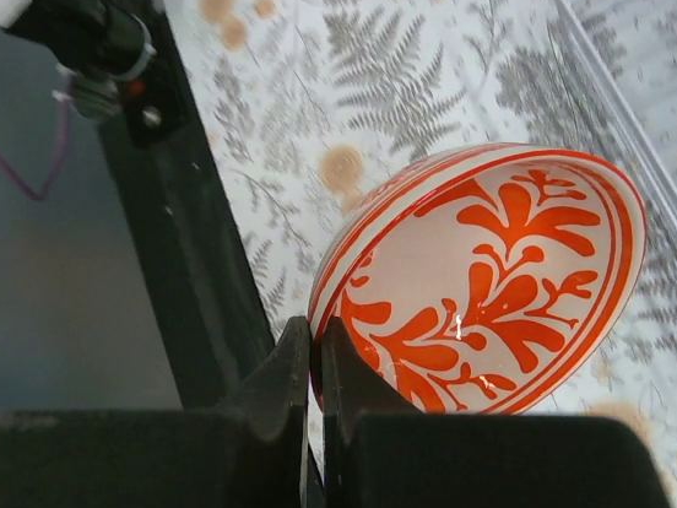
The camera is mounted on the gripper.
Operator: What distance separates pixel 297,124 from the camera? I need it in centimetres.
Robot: 43.7 centimetres from the camera.
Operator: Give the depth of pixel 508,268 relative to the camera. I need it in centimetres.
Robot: Roughly 17.8 centimetres from the viewpoint.
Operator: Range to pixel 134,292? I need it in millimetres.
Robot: Estimated at 499 millimetres.
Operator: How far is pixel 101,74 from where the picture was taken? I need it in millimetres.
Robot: Looks like 484 millimetres.
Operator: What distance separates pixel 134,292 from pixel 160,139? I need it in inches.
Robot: About 6.4 inches, straight-line.
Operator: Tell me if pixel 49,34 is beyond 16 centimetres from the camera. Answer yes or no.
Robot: Yes
